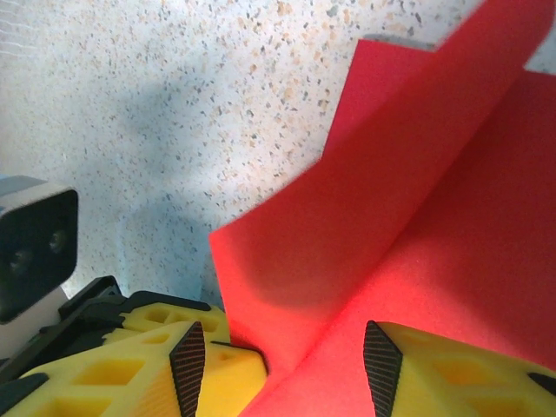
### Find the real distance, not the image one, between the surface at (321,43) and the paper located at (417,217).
72 mm

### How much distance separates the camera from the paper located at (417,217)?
108 mm

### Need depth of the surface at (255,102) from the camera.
151 mm

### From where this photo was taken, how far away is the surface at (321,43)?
125 mm

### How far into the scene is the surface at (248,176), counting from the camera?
159 mm

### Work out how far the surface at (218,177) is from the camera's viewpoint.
174 mm

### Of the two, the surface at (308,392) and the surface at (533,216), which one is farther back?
The surface at (308,392)

